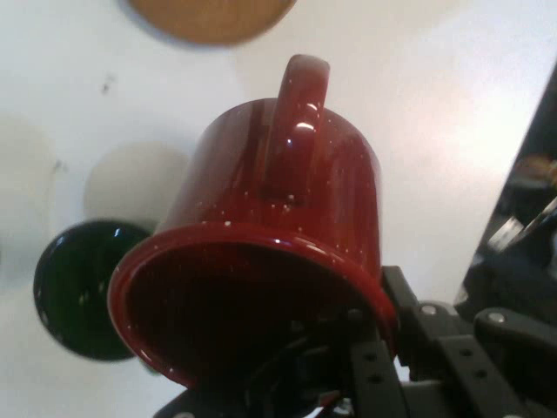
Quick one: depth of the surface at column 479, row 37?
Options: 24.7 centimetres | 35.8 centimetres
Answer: 35.8 centimetres
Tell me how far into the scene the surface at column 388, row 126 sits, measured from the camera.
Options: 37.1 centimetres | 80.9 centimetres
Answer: 37.1 centimetres
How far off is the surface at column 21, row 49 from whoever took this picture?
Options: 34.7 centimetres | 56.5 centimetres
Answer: 34.7 centimetres
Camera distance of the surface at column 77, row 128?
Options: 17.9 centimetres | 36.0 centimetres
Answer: 36.0 centimetres
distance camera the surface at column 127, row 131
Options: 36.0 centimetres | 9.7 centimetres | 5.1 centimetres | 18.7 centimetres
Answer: 36.0 centimetres
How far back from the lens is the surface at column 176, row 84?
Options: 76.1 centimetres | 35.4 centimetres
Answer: 35.4 centimetres
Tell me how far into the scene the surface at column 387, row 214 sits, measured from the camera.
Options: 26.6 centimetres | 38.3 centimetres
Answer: 38.3 centimetres
